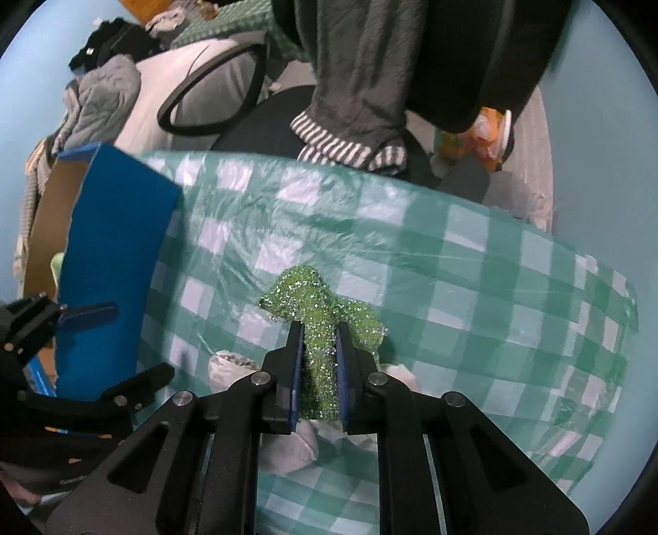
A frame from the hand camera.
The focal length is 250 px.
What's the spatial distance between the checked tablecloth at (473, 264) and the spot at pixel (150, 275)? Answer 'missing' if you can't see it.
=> 0.303 metres
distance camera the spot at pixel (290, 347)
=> 0.097 metres
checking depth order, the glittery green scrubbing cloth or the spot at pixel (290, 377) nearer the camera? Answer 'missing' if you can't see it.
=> the spot at pixel (290, 377)
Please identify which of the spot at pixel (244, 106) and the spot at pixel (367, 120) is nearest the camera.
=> the spot at pixel (367, 120)
